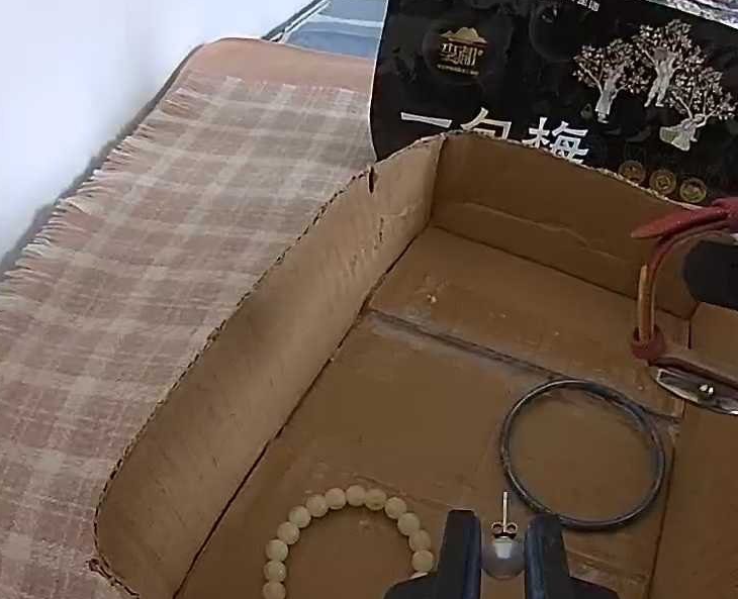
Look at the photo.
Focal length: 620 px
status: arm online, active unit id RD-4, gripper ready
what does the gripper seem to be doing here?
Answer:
it seems to be picking up or placing a pearl stud earring over a cardboard box of jewelry.
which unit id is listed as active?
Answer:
RD-4
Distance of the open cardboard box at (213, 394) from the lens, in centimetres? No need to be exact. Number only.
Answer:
20
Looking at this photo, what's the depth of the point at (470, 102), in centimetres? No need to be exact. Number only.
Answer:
35
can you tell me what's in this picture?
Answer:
a gripper holds a pearl stud earring over an open cardboard box with a pale beaded bracelet, a dark ring-shaped bangle and a red strap, next to a pink checked cloth and a black printed package.
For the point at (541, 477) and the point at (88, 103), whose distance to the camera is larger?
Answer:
point at (88, 103)
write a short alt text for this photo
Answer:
a gripper holding a pearl earring above a cardboard box with bracelets in it.
